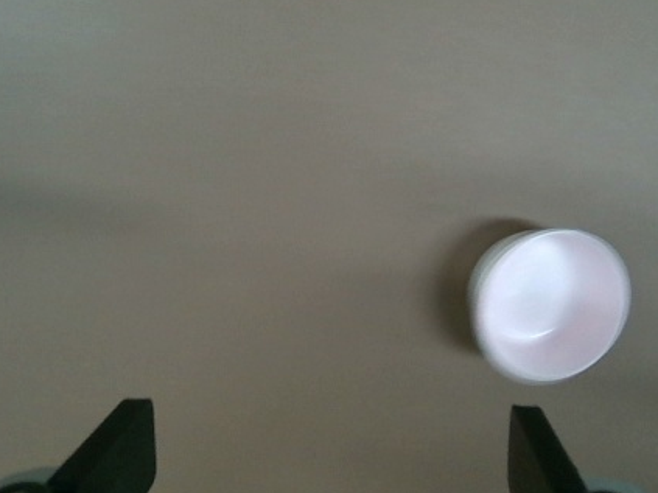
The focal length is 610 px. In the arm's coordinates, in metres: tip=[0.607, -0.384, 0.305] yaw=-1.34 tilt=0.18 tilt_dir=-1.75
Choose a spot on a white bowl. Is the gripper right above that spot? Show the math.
White bowl: at (549, 290)
Going straight down, the gripper lands at: (292, 231)
Error right in the image ~ 0.204 m
Error up in the image ~ -0.055 m
Image right, in the arm's axes = (cos(yaw), sin(yaw)) = (cos(-1.34), sin(-1.34)) = (0.229, -0.973)
Image up, in the arm's axes = (-sin(yaw), cos(yaw)) = (0.973, 0.229)
Move = error right * image right + error up * image up = 0.204 * (0.229, -0.973) + (-0.055) * (0.973, 0.229) = (-0.007, -0.211) m
Goal = tip + move = (0.607, -0.384) + (-0.007, -0.211) = (0.600, -0.595) m
Length of the move = sqrt((-0.007)**2 + (-0.211)**2) = 0.211 m
Lined up (within 0.02 m)? 0.211 >= 0.02, so no
